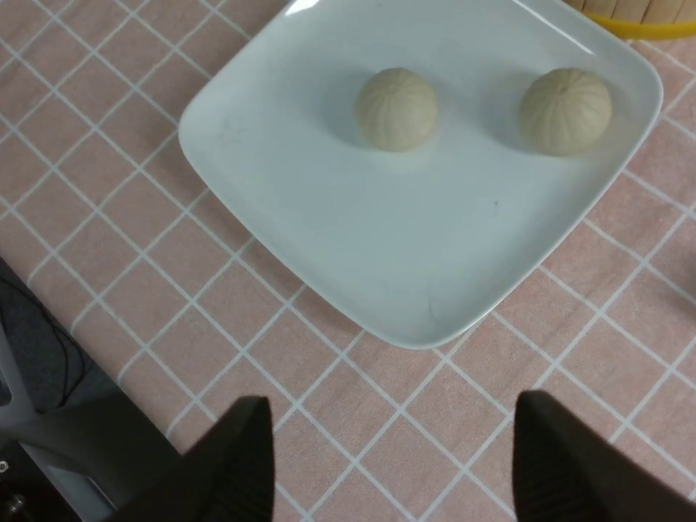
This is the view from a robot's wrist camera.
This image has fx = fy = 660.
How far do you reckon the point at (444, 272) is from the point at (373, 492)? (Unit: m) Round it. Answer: 0.13
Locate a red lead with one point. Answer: Not in frame
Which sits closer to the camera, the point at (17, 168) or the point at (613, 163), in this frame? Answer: point at (613, 163)
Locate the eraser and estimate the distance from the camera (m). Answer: No eraser visible
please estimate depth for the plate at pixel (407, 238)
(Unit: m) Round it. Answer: 0.41
